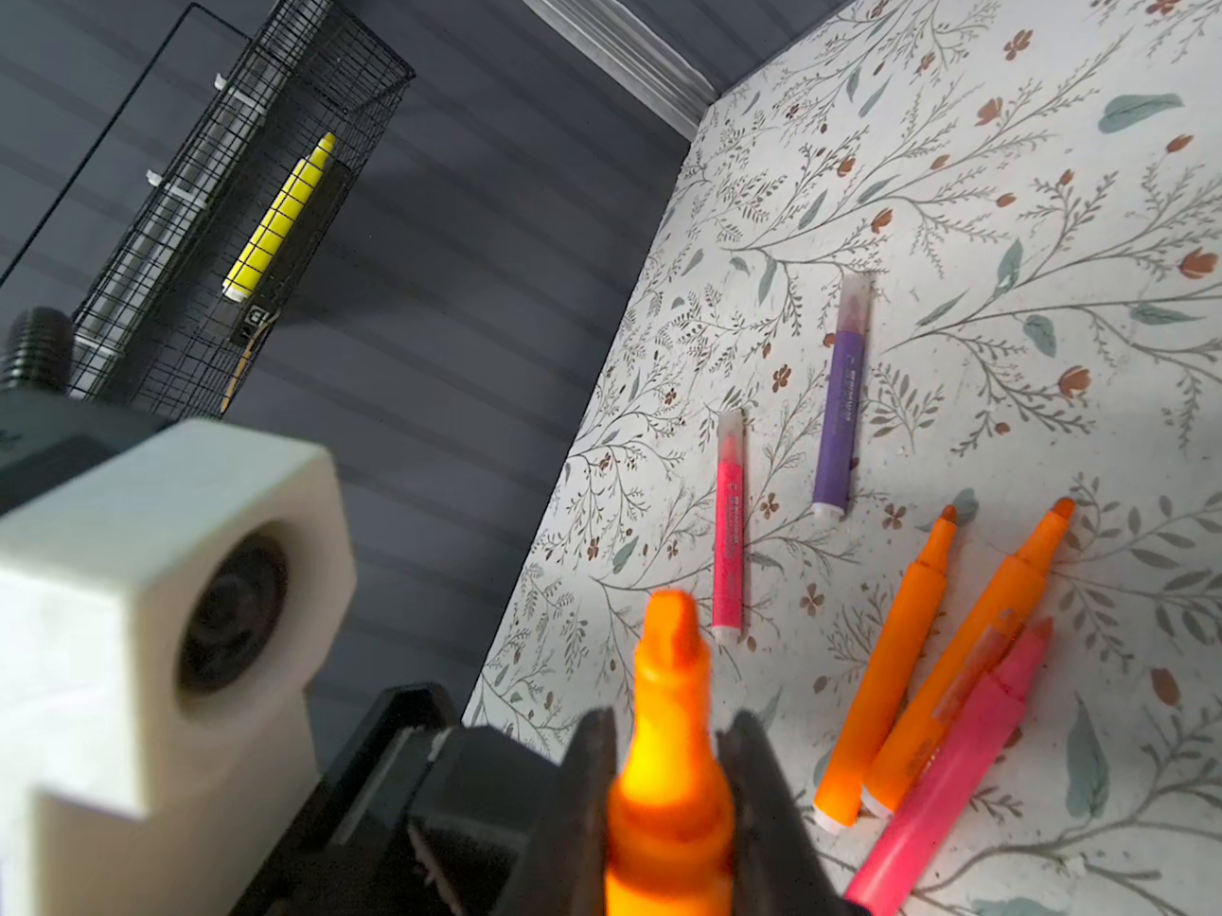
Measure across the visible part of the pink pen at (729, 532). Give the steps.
Actual size ≈ 13.2 cm
Opposite edges: (726, 637), (734, 408)
Size in pixels = √((734 − 726)² + (637 − 408)²) = 229 px
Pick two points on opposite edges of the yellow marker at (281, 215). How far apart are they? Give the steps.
Actual size ≈ 12.4 cm
Opposite edges: (230, 299), (331, 134)
Size in pixels = √((331 − 230)² + (299 − 134)²) = 193 px
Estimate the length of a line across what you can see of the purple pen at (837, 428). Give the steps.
Actual size ≈ 13.3 cm
Opposite edges: (828, 518), (855, 274)
Size in pixels = √((855 − 828)² + (518 − 274)²) = 245 px
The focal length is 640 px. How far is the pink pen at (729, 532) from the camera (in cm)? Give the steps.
Distance from the camera = focal length × actual size ÷ size in pixels = 640 × 13.2 ÷ 229 = 36.9 cm
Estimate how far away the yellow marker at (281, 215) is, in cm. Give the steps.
Distance from the camera = focal length × actual size ÷ size in pixels = 640 × 12.4 ÷ 193 = 41.1 cm
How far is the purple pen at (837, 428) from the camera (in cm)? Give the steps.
Distance from the camera = focal length × actual size ÷ size in pixels = 640 × 13.3 ÷ 245 = 34.7 cm
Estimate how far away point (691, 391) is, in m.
0.48
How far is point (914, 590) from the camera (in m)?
0.24
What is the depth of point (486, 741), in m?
0.13
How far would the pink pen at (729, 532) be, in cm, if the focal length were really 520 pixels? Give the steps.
Distance from the camera = focal length × actual size ÷ size in pixels = 520 × 13.2 ÷ 229 = 30.0 cm
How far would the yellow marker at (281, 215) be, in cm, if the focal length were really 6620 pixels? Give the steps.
Distance from the camera = focal length × actual size ÷ size in pixels = 6620 × 12.4 ÷ 193 = 425.3 cm
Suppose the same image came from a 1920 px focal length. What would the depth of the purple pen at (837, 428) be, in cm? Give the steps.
Distance from the camera = focal length × actual size ÷ size in pixels = 1920 × 13.3 ÷ 245 = 104.2 cm
